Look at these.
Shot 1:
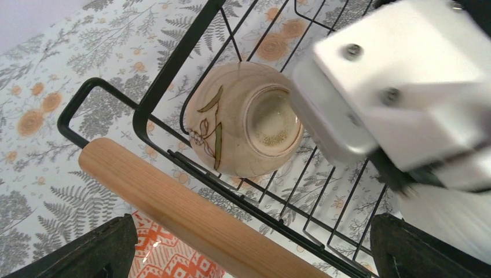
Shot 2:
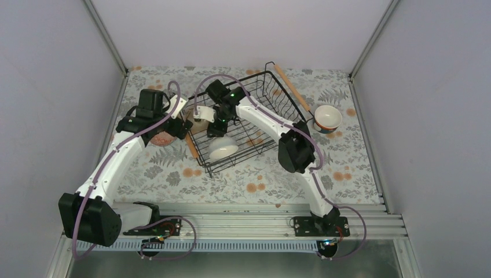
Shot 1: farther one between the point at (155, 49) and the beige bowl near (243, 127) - The point at (155, 49)
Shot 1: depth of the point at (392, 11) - 8.9cm
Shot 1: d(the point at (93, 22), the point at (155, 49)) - 13.2cm
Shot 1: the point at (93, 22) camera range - 40.3cm
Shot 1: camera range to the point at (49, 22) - 40.7cm
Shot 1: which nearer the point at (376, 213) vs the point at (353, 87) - The point at (353, 87)
